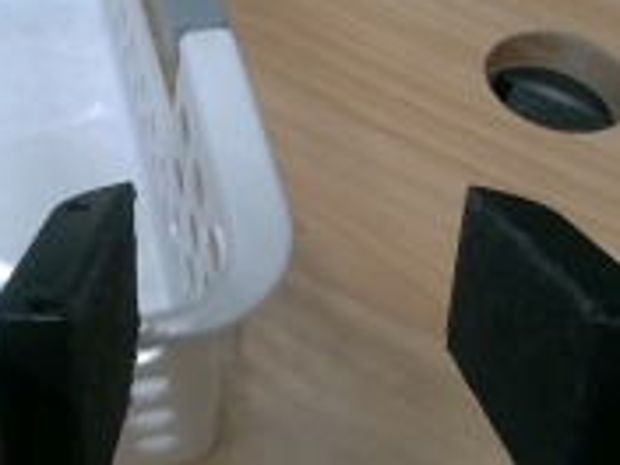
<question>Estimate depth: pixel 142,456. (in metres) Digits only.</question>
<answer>0.165</answer>
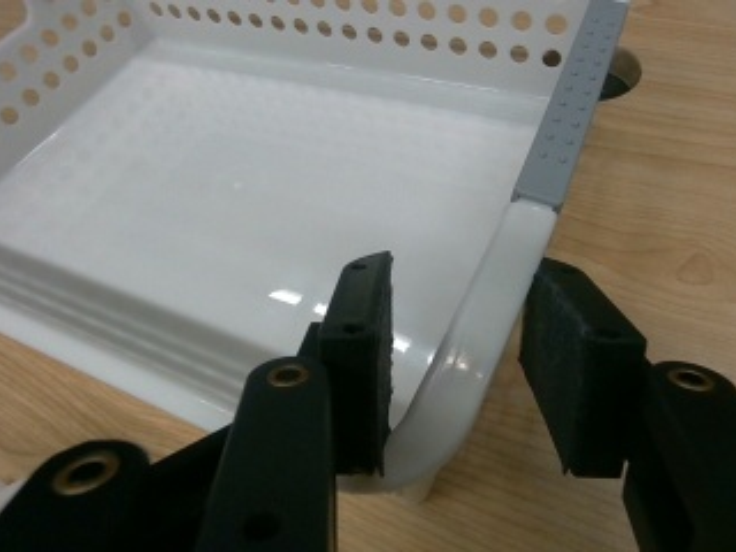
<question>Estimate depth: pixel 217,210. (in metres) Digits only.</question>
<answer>0.234</answer>
